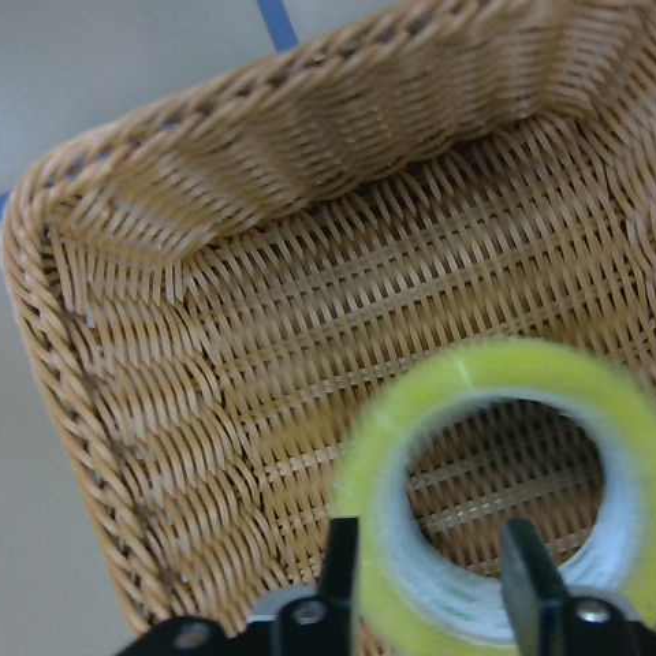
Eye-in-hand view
- Up or down in image to aim the gripper at the yellow tape roll at (424, 604): down
